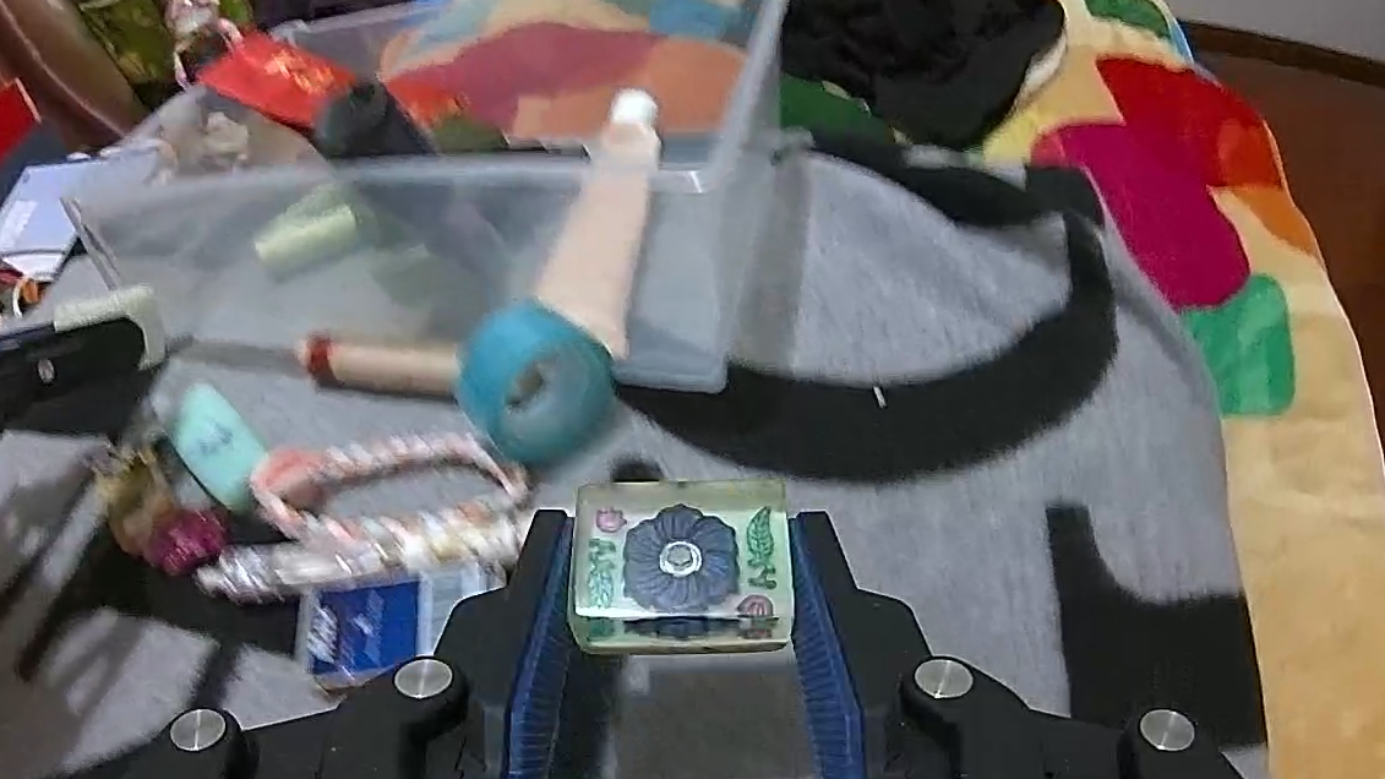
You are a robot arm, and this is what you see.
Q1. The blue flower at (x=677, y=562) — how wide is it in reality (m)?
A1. The width of the blue flower at (x=677, y=562) is 0.018 metres.

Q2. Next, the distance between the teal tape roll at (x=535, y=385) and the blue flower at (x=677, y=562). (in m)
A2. The distance separating the teal tape roll at (x=535, y=385) and the blue flower at (x=677, y=562) is roughly 0.083 metres.

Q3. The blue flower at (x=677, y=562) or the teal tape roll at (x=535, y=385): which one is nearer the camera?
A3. Comparing how far the blue flower at (x=677, y=562) and the teal tape roll at (x=535, y=385) are from the camera, the nearer is the blue flower.

